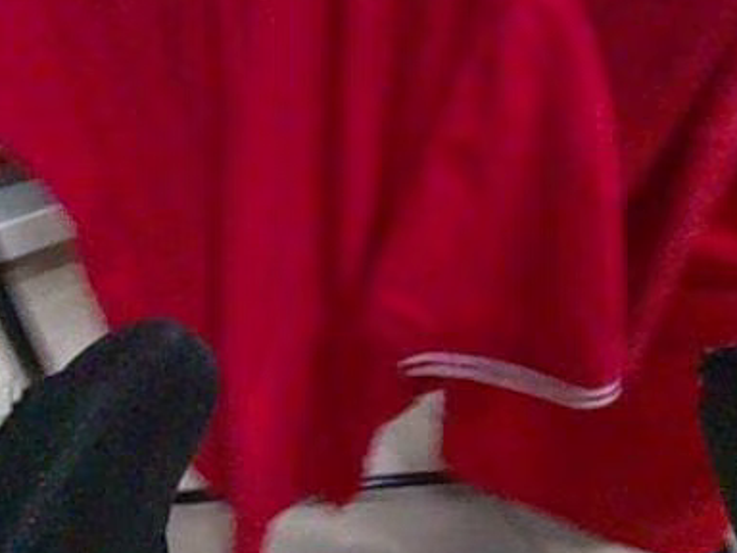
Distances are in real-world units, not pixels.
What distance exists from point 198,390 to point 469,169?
0.17 metres

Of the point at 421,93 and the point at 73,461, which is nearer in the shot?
the point at 73,461

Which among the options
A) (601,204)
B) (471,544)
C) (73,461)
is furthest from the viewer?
(471,544)

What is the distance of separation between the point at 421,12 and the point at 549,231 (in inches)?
3.06

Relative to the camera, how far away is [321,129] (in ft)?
0.93

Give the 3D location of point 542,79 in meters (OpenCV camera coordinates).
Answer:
(0.050, -0.056, 0.224)

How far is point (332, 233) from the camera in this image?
0.30m

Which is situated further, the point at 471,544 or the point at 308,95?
the point at 471,544

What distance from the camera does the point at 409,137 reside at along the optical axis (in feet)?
0.85

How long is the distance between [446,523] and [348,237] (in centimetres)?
66.9

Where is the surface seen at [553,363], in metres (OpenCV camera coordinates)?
(0.065, 0.031, 0.272)

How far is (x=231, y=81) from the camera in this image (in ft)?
0.94

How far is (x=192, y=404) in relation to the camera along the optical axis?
94 mm

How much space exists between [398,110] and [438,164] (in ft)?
0.08

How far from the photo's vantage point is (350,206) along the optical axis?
0.29m

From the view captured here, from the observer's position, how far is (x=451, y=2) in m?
0.23

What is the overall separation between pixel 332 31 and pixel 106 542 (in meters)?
0.22

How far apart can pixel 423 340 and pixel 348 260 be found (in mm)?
42

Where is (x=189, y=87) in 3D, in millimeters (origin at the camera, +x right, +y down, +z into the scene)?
(-70, -74, 315)

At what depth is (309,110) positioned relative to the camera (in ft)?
0.92

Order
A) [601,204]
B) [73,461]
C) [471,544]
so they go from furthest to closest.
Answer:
1. [471,544]
2. [601,204]
3. [73,461]

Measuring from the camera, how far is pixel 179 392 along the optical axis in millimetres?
90

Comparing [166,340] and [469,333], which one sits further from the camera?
[469,333]
